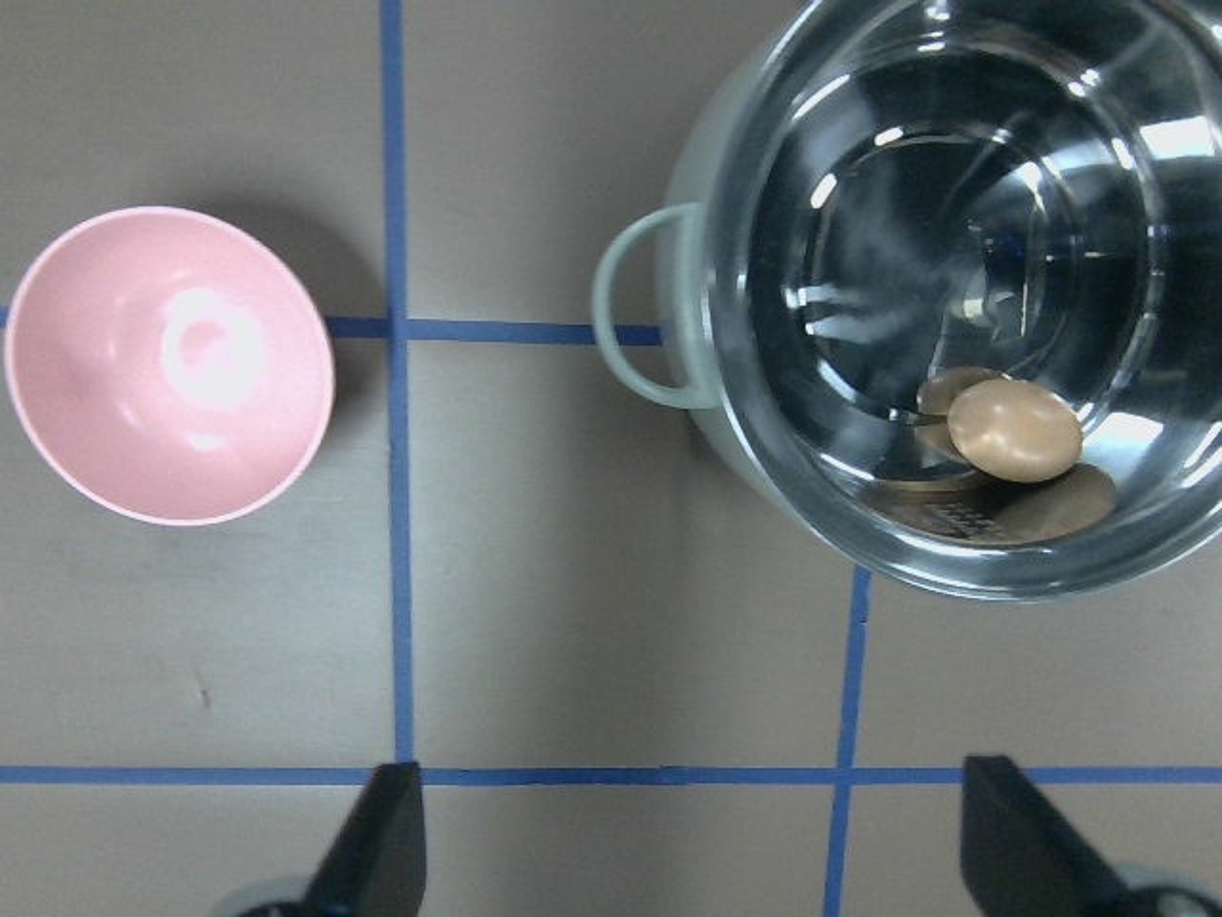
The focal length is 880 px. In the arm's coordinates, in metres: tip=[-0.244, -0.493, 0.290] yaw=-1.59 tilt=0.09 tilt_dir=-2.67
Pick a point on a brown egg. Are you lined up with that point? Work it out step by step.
Brown egg: at (1016, 430)
Going straight down, the gripper lands at: (615, 468)
Error right in the picture ≈ 0.168 m
Error up in the picture ≈ 0.027 m
Picture right, in the arm's axes = (cos(yaw), sin(yaw)) = (cos(-1.59), sin(-1.59)) = (-0.019, -1.000)
Picture up, in the arm's axes = (-sin(yaw), cos(yaw)) = (1.000, -0.019)
Move = error right × picture right + error up × picture up = 0.168 × (-0.019, -1.000) + 0.027 × (1.000, -0.019) = (0.024, -0.169) m
Target = tip + move = (-0.244, -0.493) + (0.024, -0.169) = (-0.220, -0.662) m
Distance to move = √(0.024² + (-0.169)²) = 0.171 m
Lined up (within 0.02 m)? 0.171 ≥ 0.02, so no
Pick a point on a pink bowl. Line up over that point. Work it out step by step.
Pink bowl: at (172, 371)
Going straight down, the gripper lands at: (615, 468)
Error right in the picture ≈ -0.210 m
Error up in the picture ≈ 0.052 m
Picture right, in the arm's axes = (cos(yaw), sin(yaw)) = (cos(-1.59), sin(-1.59)) = (-0.019, -1.000)
Picture up, in the arm's axes = (-sin(yaw), cos(yaw)) = (1.000, -0.019)
Move = error right × picture right + error up × picture up = -0.210 × (-0.019, -1.000) + 0.052 × (1.000, -0.019) = (0.056, 0.209) m
Target = tip + move = (-0.244, -0.493) + (0.056, 0.209) = (-0.188, -0.284) m
Distance to move = √(0.056² + 0.209²) = 0.216 m
Lined up already (within 0.02 m)? 0.216 ≥ 0.02, so no
